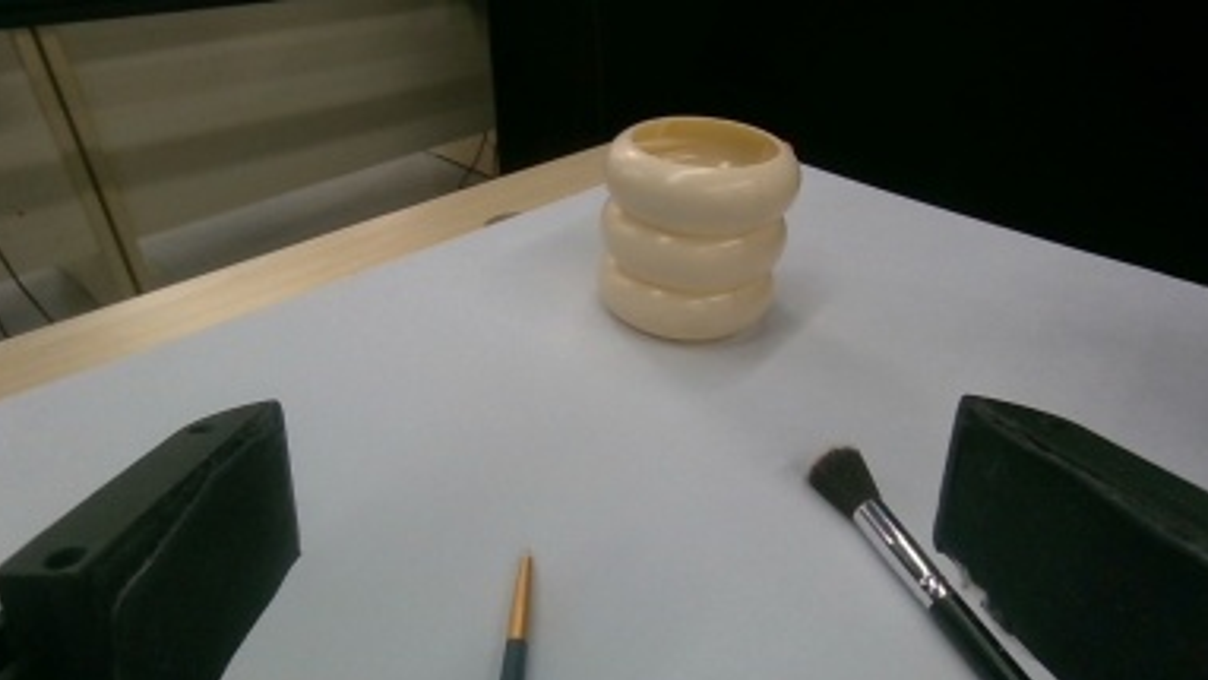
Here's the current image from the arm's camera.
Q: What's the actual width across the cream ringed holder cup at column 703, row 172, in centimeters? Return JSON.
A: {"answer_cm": 9.7}
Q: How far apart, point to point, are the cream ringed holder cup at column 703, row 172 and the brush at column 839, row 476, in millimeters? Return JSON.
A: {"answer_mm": 154}
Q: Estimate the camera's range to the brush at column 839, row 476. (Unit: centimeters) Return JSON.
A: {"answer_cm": 28.8}
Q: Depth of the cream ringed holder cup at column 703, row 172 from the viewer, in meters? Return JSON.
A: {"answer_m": 0.329}
